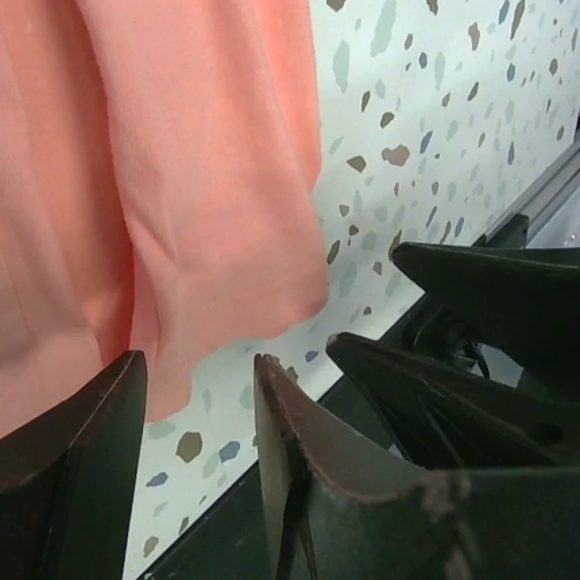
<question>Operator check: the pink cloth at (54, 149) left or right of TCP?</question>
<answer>Left.</answer>
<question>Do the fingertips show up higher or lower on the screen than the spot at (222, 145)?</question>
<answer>Lower.</answer>
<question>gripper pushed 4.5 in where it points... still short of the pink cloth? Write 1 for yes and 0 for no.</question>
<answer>0</answer>
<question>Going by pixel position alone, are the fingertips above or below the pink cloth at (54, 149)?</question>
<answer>Below.</answer>
